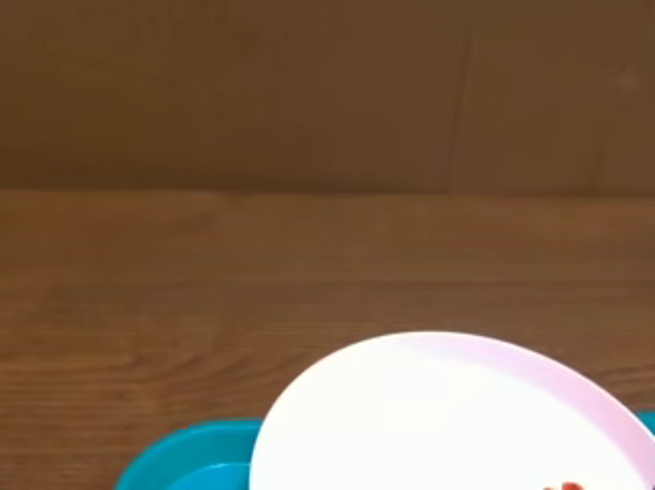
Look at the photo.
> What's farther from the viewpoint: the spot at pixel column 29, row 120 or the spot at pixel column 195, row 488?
spot at pixel column 29, row 120
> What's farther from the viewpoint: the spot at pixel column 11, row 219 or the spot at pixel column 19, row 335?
spot at pixel column 11, row 219
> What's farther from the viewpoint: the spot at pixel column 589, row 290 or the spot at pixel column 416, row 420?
spot at pixel column 589, row 290
